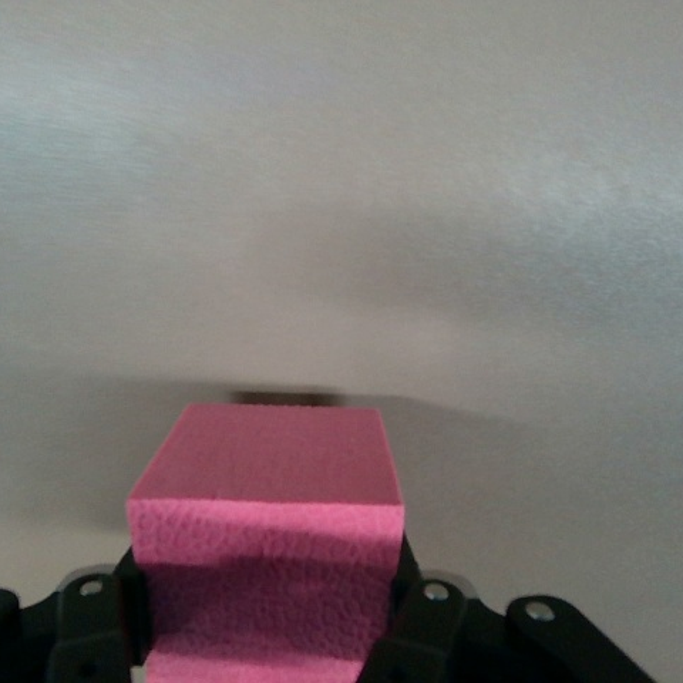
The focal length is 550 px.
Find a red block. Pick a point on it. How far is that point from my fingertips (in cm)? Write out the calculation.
Where the fingertips would meet: at (275, 556), depth ≈ 16.4 cm
Red block: at (266, 508), depth ≈ 11.5 cm
Ahead = object depth - fingertip depth = 11.5 - 16.4 = -4.9 cm
Right of the fingertips ≈ 0.1 cm
Down from the fingertips ≈ -2.9 cm
Straight-line distance = √(ahead² + right² + down²) = √((-4.9)² + 0.1² + (-2.9)²) = 5.7 cm
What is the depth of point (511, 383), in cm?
19.2
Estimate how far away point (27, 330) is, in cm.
19.2
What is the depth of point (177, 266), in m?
0.185
